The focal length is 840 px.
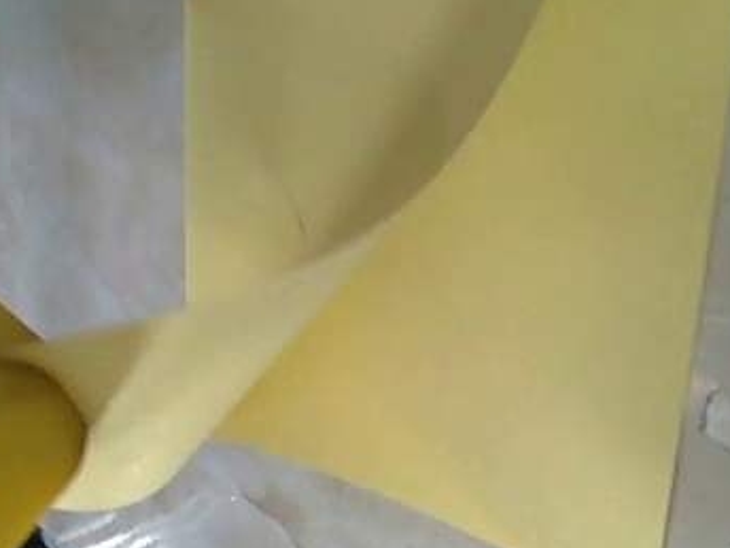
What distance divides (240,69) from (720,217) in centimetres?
9.7

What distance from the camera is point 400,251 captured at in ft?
0.458

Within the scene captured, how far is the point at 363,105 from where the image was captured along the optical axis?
138 mm

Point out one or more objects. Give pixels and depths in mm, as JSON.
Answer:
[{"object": "sheet", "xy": [554, 298], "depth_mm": 118}]

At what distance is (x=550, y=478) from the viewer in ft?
0.411

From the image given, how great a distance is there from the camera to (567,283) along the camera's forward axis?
115mm

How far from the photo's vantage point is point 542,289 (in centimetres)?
11.9

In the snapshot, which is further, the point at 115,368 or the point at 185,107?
the point at 185,107

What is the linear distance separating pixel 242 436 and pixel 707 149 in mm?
130

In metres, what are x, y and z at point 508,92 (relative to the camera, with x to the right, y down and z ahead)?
(0.020, -0.025, 0.116)

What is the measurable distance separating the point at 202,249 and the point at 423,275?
0.069m

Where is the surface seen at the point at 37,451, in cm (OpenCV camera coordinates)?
(-3.3, 1.8, 8.5)

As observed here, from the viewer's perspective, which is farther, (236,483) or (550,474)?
(236,483)

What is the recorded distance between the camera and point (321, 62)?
144mm

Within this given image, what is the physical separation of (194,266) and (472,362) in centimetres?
8.4

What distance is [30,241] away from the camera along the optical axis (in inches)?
10.56

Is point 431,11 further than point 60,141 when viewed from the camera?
No

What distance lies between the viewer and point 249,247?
17.4cm
